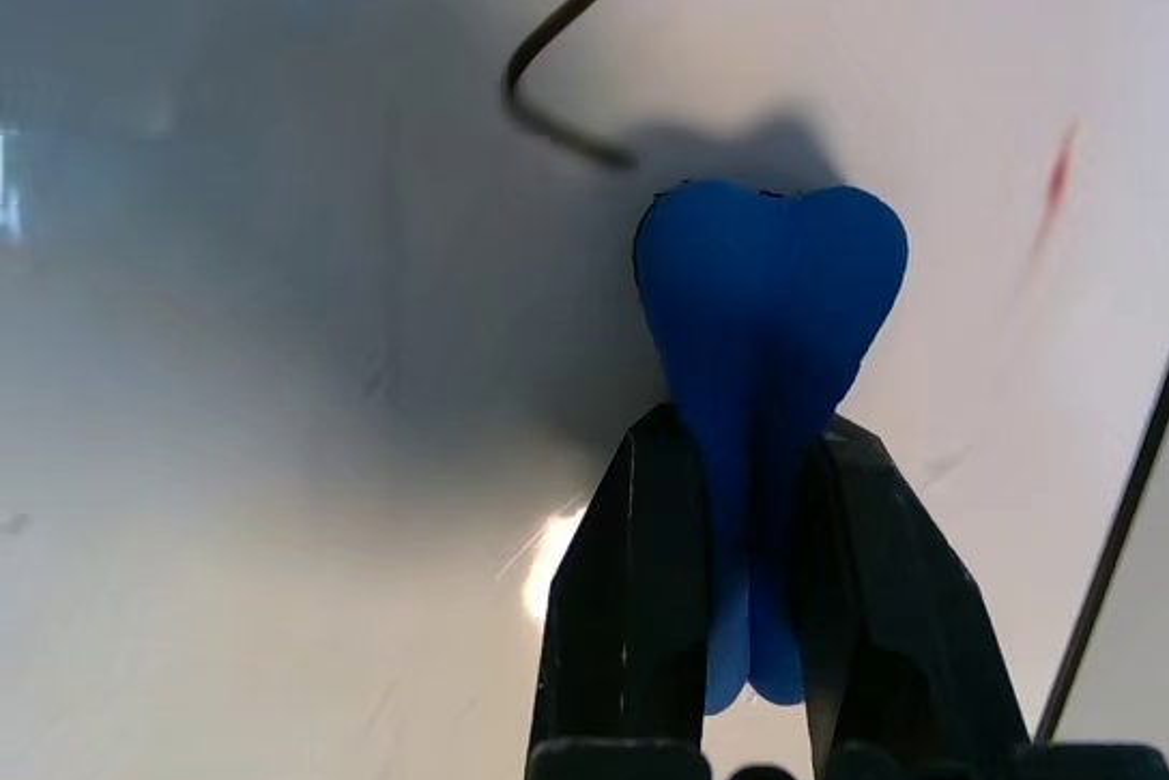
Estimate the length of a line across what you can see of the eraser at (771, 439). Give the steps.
True size ≈ 6.9 cm
Opposite edges: (771, 192), (771, 699)
Size in the image = 699 - 192 = 507 px
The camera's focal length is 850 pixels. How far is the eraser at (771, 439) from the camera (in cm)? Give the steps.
Distance = focal length * true size / size in the image = 850 * 6.9 / 507 = 11.6 cm
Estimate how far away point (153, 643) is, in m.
0.120
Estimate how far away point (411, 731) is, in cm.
13.7
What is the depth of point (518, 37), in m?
0.109
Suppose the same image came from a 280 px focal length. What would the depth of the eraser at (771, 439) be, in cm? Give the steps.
Distance = focal length * true size / size in the image = 280 * 6.9 / 507 = 3.8 cm
